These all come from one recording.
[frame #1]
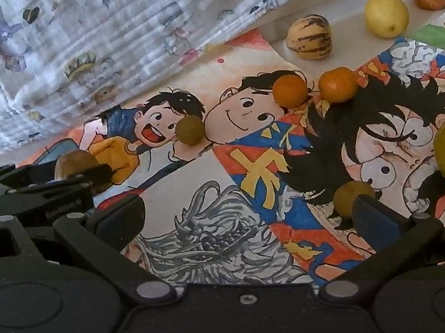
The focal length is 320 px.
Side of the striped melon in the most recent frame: right.
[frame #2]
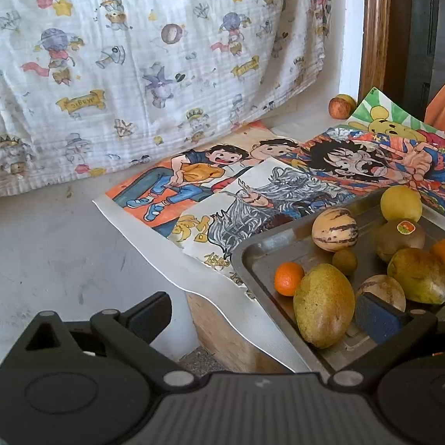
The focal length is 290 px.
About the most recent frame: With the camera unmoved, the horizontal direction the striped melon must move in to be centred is left.
